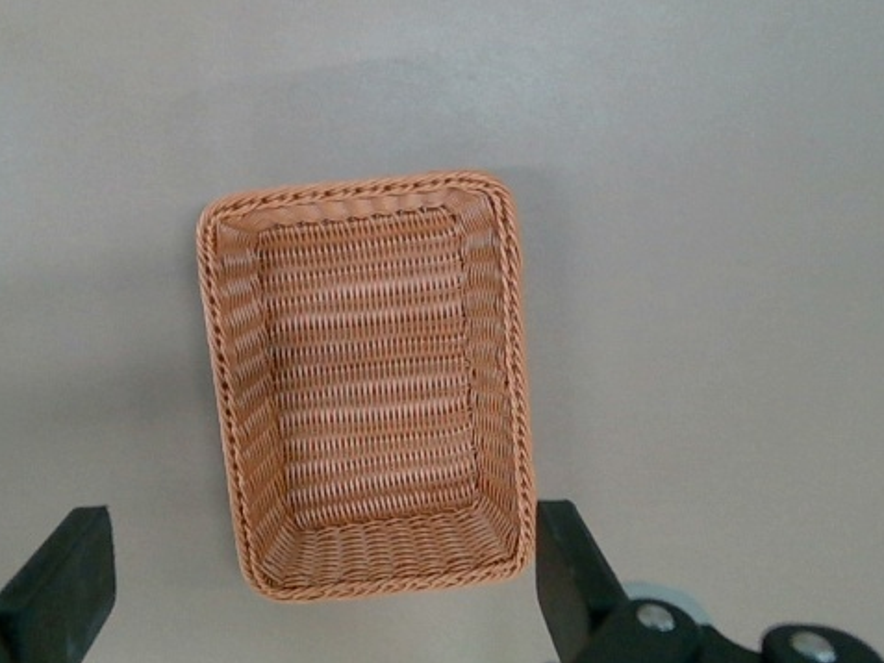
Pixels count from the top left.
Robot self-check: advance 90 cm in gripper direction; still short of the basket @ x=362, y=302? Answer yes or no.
no
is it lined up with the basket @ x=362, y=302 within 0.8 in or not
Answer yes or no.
no
